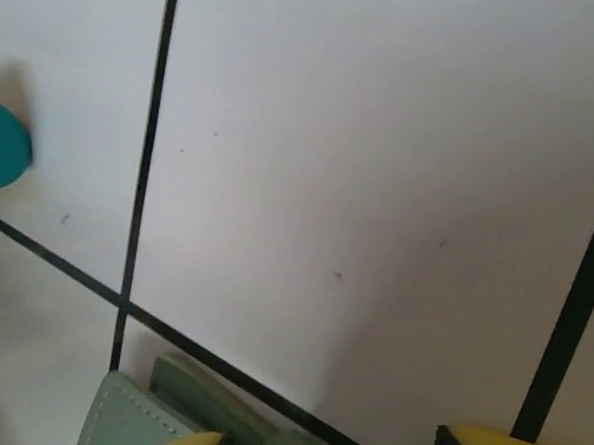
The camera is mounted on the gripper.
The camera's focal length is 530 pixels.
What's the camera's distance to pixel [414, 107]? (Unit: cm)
9.0 cm
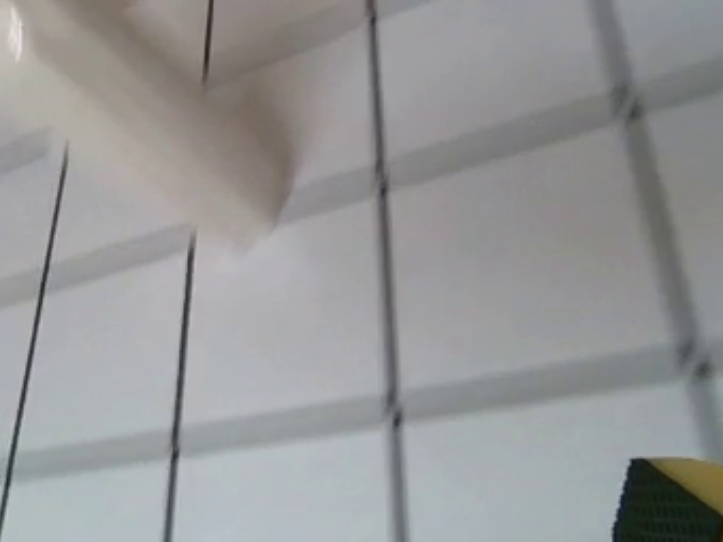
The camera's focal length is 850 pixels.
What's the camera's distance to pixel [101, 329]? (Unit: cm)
40.2 cm
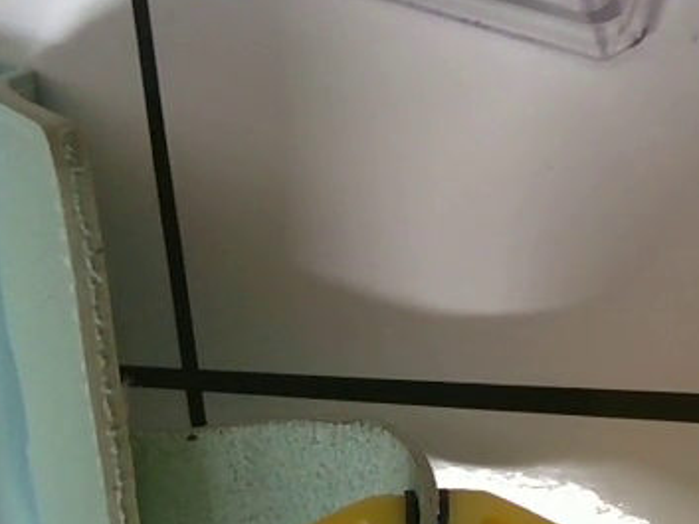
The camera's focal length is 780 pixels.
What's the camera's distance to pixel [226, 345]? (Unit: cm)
13.7 cm
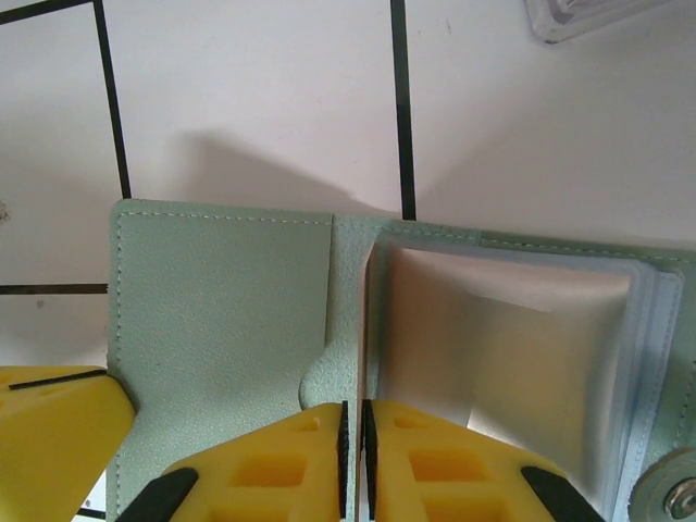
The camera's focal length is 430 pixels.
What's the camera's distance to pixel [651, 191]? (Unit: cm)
10.8 cm
